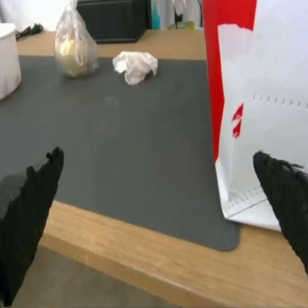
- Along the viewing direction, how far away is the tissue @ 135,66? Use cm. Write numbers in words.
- Forty-seven centimetres.
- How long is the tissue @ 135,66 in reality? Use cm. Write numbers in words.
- Nine centimetres.
